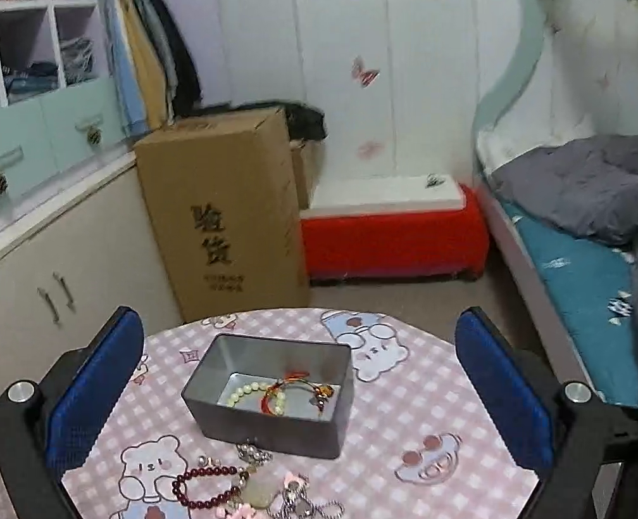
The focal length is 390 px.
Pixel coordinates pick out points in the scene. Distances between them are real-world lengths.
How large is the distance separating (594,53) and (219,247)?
1.872 meters

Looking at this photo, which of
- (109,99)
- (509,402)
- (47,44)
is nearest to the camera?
(509,402)

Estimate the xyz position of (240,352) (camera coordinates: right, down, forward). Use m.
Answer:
(-0.083, 0.102, 0.413)

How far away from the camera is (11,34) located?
78.4cm

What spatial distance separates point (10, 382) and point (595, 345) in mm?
1313

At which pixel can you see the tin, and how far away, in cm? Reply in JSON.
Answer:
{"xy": [266, 397], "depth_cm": 39.6}

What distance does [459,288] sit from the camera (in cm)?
163.3

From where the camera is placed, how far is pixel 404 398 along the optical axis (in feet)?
1.268

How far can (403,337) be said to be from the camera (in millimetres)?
458

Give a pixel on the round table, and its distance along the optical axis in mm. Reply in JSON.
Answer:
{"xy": [426, 518], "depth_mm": 269}

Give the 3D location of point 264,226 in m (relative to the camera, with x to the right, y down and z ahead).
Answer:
(-0.169, -0.102, 1.214)

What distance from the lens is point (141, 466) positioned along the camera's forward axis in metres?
0.330

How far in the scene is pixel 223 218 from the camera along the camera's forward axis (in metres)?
1.205

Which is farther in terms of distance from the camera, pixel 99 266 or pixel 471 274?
pixel 471 274

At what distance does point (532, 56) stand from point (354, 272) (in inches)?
49.81

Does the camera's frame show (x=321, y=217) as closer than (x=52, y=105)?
No

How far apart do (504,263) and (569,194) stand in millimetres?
633

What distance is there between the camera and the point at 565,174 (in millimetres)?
1232

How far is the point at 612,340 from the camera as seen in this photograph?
2.285 feet
